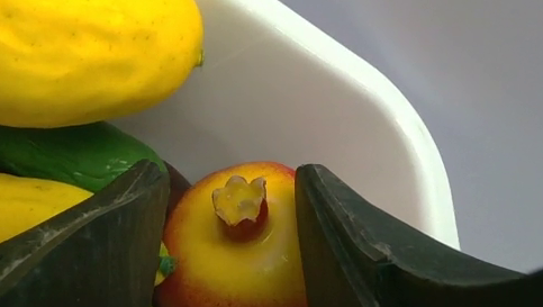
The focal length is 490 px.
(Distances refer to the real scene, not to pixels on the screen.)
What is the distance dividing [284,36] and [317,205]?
7.8 centimetres

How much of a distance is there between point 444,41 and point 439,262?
0.464ft

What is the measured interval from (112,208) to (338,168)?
122 millimetres

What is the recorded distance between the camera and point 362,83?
0.186 meters

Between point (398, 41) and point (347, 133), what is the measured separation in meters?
0.046

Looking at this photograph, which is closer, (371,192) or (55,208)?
(55,208)

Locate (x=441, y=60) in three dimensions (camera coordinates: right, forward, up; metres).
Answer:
(0.069, 0.201, 0.039)

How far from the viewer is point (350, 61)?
0.189 metres

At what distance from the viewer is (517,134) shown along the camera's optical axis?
206mm

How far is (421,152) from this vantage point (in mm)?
190

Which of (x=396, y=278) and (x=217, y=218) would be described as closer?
(x=396, y=278)

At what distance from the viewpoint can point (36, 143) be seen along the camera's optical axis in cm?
14.7

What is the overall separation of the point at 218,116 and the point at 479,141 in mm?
112

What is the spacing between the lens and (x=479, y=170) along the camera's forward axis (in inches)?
8.73

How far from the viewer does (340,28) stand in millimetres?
210

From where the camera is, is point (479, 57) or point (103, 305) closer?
point (103, 305)

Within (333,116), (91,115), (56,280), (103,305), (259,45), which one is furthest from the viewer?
(333,116)

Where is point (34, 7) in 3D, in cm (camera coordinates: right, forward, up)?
(-6.0, 11.5, 3.7)

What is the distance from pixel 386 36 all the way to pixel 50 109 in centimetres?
13.8

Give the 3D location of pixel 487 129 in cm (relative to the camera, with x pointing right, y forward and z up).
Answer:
(9.0, 21.0, 1.0)

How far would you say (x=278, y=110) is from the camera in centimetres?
19.3

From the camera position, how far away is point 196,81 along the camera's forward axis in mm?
182

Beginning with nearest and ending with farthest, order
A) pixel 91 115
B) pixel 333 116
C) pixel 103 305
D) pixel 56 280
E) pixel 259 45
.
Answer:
pixel 56 280, pixel 103 305, pixel 91 115, pixel 259 45, pixel 333 116
